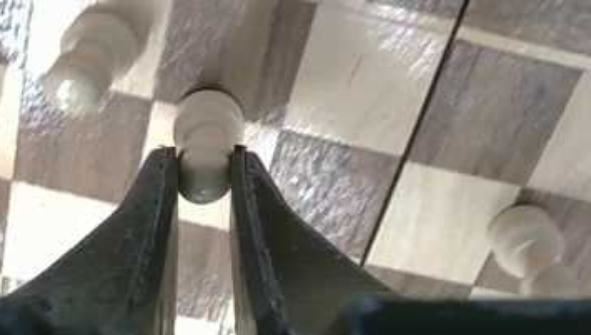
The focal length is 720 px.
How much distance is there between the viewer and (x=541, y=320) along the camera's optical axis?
3.6 cm

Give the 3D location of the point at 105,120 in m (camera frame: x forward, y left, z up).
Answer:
(0.161, 0.044, 0.011)

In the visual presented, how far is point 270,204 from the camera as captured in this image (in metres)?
0.112

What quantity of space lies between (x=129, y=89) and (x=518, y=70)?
0.277 feet

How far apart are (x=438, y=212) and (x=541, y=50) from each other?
0.148 feet

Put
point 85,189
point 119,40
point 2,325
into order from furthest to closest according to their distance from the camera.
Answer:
1. point 85,189
2. point 119,40
3. point 2,325

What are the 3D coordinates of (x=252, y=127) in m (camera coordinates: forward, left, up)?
(0.163, 0.010, 0.009)

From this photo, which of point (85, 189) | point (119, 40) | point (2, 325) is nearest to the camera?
point (2, 325)

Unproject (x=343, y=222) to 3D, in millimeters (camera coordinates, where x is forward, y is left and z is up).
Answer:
(178, -11, -13)

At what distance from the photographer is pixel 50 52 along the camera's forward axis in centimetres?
15.2

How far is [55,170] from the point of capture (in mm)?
168

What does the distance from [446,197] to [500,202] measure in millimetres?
13

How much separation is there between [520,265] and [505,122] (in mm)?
33

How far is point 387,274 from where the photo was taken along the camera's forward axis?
187mm

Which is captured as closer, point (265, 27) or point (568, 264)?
point (265, 27)

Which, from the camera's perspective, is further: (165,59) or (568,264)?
(568,264)

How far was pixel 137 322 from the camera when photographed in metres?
0.067

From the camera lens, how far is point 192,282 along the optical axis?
0.615 ft

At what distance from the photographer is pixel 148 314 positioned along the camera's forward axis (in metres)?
0.072

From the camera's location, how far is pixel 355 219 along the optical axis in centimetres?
17.7

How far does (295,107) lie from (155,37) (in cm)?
3.5

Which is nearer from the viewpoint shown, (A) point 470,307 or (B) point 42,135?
(A) point 470,307

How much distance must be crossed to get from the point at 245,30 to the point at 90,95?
3.7 cm
